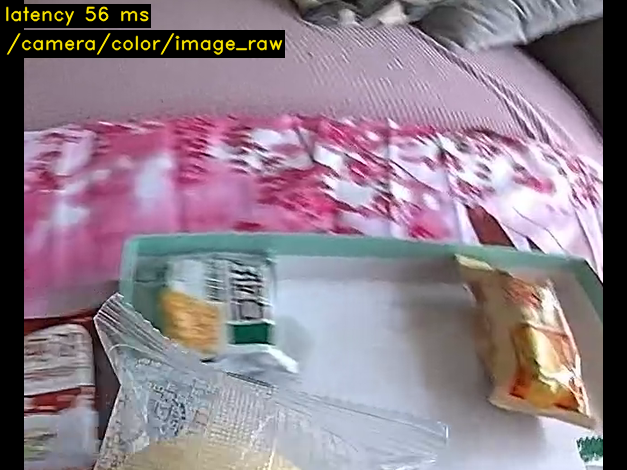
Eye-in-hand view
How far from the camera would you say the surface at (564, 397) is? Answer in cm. 25.0
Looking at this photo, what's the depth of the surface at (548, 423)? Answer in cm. 27.0
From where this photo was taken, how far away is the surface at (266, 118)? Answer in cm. 42.0
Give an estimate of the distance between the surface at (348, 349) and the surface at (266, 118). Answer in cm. 21.5
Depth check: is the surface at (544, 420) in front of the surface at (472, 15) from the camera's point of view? Yes.
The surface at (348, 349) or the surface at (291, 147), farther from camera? surface at (291, 147)
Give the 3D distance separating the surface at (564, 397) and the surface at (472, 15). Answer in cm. 48.9
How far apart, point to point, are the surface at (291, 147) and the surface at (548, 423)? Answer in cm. 24.5
